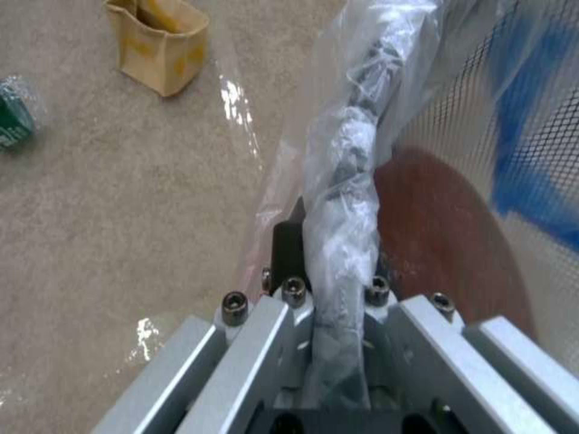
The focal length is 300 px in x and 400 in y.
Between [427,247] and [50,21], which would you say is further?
[50,21]

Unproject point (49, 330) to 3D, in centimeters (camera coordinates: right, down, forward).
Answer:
(-30.4, 10.9, 36.5)

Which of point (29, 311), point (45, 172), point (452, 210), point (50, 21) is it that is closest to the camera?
point (452, 210)

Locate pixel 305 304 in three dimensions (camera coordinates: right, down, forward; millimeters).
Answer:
(5, 22, 98)

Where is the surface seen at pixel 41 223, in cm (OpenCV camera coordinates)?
(-34.4, 1.0, 40.1)

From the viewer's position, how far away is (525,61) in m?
0.163

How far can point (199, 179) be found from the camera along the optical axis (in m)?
0.463

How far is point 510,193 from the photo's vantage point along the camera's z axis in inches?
7.54

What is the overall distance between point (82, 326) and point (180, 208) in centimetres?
16.8

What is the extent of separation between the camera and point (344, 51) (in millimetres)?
122

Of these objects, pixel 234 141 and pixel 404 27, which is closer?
pixel 404 27

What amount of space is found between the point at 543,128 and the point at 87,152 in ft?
1.753

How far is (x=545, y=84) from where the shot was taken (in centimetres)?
16.3

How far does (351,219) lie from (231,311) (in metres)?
0.046

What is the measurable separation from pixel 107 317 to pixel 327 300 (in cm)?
38.9

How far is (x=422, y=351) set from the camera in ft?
0.250

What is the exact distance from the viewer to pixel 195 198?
1.484 feet

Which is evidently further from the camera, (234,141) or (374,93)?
(234,141)

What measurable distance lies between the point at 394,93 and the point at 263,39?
0.518m

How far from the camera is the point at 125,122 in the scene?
470mm

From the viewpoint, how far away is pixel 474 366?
6.6 centimetres

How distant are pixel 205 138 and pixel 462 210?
1.301 feet

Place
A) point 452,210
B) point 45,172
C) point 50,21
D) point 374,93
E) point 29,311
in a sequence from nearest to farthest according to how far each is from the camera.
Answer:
point 374,93
point 452,210
point 29,311
point 45,172
point 50,21
